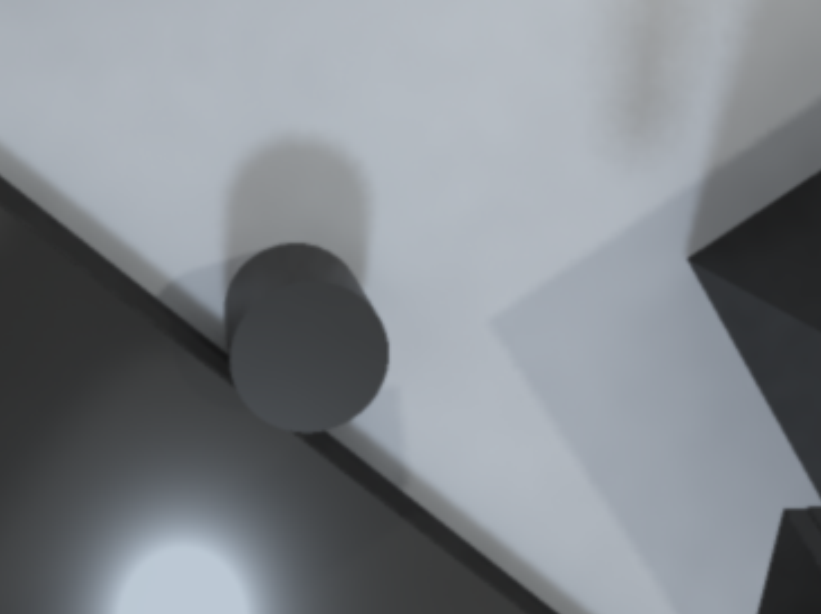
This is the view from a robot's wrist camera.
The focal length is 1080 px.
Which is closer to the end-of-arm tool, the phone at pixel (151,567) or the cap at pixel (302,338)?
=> cap
